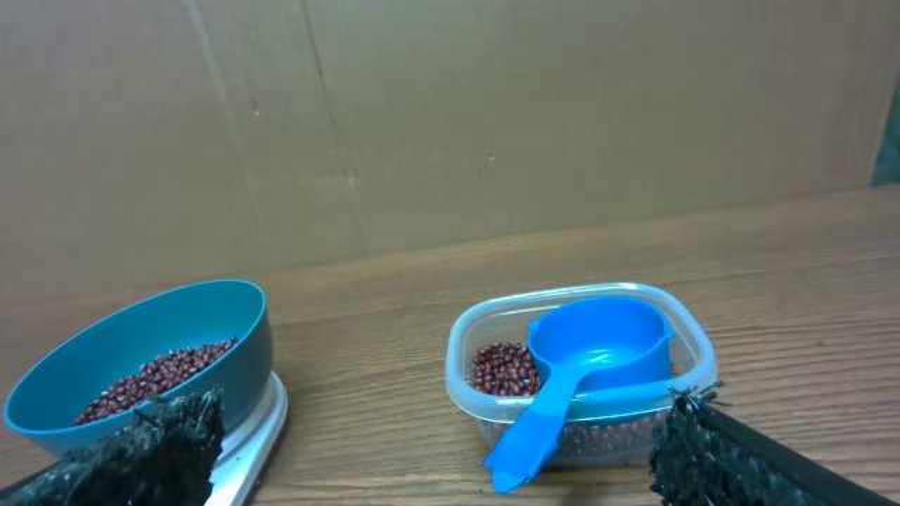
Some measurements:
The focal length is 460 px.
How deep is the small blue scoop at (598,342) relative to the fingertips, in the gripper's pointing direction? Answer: 21 centimetres
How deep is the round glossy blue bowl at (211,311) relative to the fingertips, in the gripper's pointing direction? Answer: 27 centimetres
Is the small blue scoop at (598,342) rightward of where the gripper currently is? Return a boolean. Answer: true
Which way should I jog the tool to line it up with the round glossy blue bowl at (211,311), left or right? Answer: left
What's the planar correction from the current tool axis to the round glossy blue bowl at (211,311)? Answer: 21 centimetres left / 14 centimetres down
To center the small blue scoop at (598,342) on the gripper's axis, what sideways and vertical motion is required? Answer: 11 centimetres right / 13 centimetres down
